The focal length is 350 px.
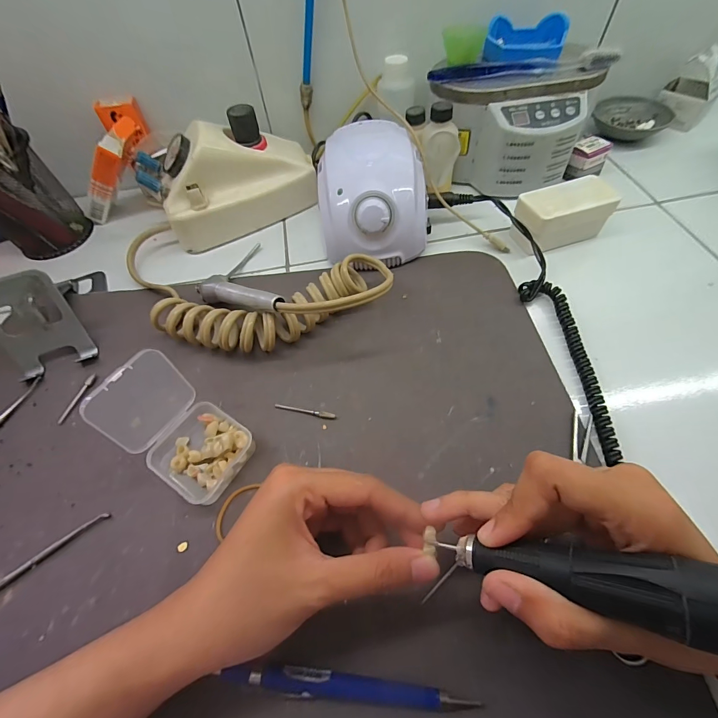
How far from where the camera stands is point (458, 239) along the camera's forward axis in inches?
14.27

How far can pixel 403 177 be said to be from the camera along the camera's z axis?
31.2cm

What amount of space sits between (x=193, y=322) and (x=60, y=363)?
129 millimetres

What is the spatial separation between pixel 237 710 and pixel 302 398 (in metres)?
0.177

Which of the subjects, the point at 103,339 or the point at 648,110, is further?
the point at 648,110

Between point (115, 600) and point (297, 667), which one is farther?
point (115, 600)

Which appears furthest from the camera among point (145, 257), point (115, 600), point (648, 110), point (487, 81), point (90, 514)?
point (648, 110)

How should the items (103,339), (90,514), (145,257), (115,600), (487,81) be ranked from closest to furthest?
(115,600)
(90,514)
(103,339)
(487,81)
(145,257)

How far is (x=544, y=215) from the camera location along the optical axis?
0.310 m

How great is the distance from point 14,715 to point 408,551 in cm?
17.5

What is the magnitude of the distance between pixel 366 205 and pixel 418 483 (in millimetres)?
223

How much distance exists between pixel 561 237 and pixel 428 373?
186mm

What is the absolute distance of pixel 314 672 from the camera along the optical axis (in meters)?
0.178

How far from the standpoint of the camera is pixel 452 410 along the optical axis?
25.9cm

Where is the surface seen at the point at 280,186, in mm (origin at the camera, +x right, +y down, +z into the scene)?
(-83, -184, 371)

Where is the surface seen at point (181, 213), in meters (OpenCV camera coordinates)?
(-0.176, -0.144, 0.345)

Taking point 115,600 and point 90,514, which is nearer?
point 115,600

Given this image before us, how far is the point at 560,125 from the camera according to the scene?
33.6 centimetres

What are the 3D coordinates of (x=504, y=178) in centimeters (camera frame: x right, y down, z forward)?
(15.5, -19.2, 37.1)

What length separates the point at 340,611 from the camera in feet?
0.645

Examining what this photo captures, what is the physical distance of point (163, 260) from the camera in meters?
0.395

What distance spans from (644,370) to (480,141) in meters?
0.286

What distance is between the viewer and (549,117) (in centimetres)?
33.7
